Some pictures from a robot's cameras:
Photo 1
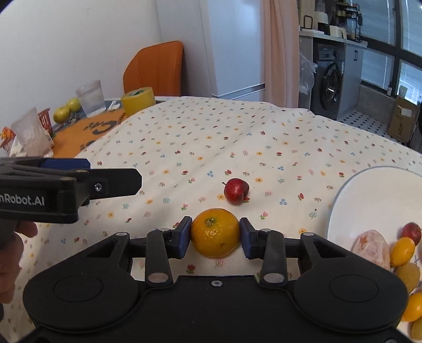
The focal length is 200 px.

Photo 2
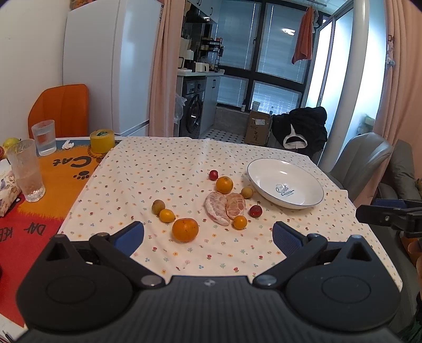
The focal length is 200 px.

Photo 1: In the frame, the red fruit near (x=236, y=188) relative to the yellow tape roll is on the right.
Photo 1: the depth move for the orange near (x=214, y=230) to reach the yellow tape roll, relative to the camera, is farther
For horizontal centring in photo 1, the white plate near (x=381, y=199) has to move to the left.
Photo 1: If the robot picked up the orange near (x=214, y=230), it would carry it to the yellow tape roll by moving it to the left in the frame.
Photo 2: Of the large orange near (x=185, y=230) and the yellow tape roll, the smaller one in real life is the large orange.
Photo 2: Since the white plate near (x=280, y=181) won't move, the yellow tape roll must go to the right in the image to meet it.
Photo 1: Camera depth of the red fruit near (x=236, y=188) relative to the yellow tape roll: closer.
